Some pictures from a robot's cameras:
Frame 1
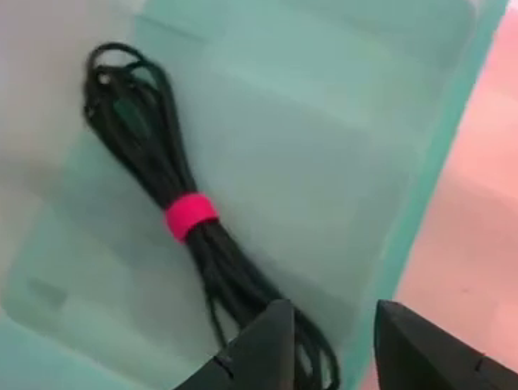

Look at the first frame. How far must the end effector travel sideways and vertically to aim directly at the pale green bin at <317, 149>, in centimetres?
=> left 0.2 cm / up 2.3 cm
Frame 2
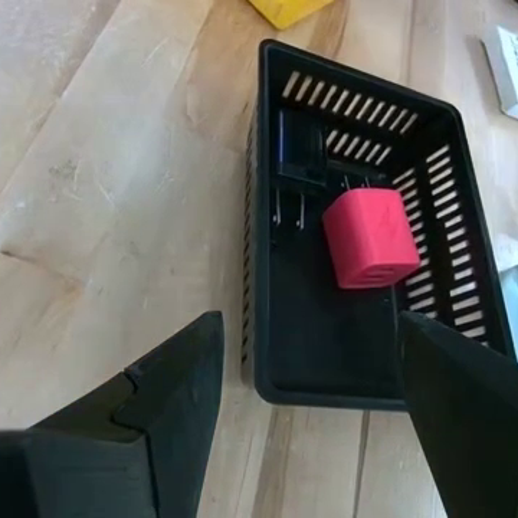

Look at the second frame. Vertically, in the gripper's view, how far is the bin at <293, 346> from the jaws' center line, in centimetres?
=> down 5.3 cm
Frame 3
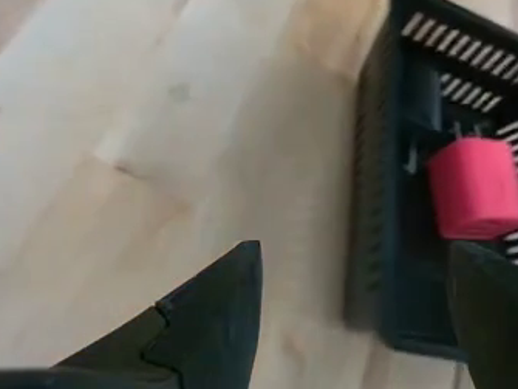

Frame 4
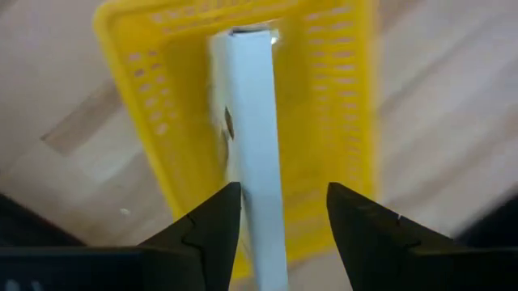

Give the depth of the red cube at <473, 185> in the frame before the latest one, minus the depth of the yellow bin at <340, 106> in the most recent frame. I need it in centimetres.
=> 4.9 cm
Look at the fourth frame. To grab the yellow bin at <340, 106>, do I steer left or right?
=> right
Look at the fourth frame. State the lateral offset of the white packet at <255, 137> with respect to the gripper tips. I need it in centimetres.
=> left 1.2 cm
